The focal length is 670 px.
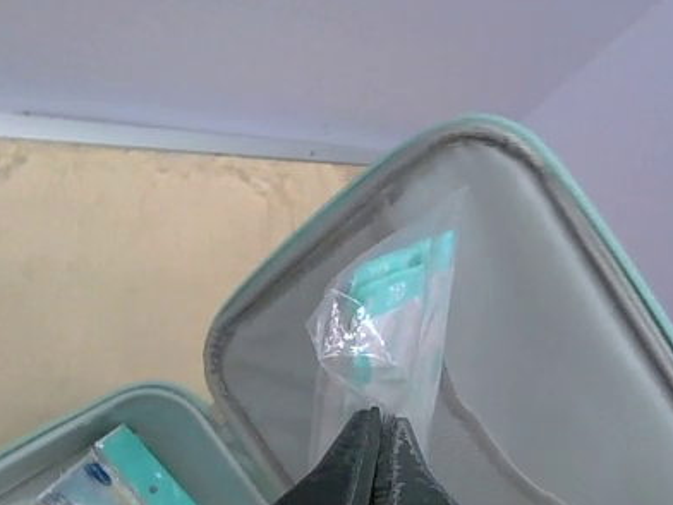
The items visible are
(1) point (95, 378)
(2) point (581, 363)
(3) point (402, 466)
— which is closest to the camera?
(3) point (402, 466)

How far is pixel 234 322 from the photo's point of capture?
13.78 inches

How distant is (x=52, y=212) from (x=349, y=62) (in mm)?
280

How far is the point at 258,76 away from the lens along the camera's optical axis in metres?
0.58

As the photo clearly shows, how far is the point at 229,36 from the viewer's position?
0.53 metres

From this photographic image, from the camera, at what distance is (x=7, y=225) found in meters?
0.46

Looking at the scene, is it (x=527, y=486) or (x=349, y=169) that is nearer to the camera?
(x=527, y=486)

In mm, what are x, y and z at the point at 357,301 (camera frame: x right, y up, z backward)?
(6, -13, -174)

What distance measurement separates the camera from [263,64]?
0.57 metres

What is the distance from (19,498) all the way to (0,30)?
0.941 ft

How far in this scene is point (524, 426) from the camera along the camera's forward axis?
248 millimetres

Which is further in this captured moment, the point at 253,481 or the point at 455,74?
the point at 455,74

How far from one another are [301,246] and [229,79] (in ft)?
1.00

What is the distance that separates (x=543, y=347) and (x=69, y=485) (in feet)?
0.85

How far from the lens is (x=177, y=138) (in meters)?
0.58

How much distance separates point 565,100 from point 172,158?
0.47 metres

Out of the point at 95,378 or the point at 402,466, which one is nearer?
the point at 402,466

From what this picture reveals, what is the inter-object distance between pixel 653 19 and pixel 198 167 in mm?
509

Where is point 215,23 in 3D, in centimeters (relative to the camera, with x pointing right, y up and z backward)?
(-8.6, 16.4, -51.5)

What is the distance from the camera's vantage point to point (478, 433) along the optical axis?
259 mm

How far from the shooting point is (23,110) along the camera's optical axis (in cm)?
51.1

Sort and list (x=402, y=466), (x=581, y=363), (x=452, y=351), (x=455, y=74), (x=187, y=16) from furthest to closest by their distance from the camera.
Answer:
(x=455, y=74), (x=187, y=16), (x=452, y=351), (x=581, y=363), (x=402, y=466)

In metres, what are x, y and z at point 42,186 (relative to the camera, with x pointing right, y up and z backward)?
(-0.198, 0.043, -0.484)
